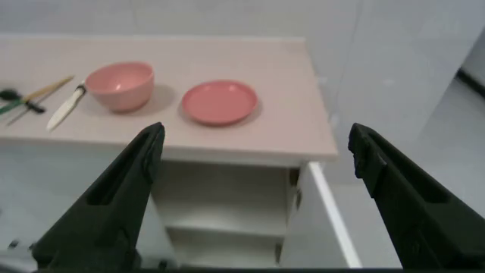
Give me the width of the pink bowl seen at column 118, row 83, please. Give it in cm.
14.3

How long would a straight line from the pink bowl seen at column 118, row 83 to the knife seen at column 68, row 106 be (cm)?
12.4

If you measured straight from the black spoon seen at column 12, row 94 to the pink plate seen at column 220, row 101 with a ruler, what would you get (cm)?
51.3

